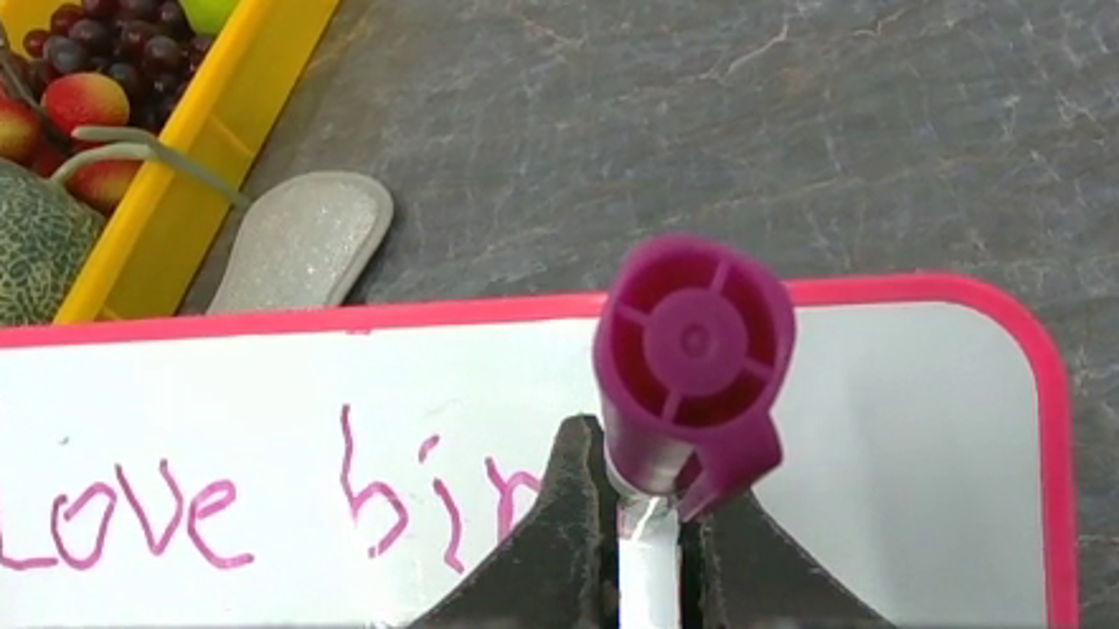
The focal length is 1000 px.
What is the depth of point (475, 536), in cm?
22.8
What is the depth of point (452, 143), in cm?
53.1
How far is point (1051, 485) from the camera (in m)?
0.189
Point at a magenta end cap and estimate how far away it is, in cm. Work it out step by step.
Position in the image: (699, 325)
Opposite edges: (594, 366), (778, 388)
Apparent size = √((778 - 594)² + (388 - 366)²) = 185 px
Real size ≈ 1.2 cm
Distance from the camera = focal length · real size / apparent size = 1000 · 1.2 / 185 = 6.5 cm
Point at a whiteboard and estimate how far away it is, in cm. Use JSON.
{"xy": [293, 470], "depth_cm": 24.3}
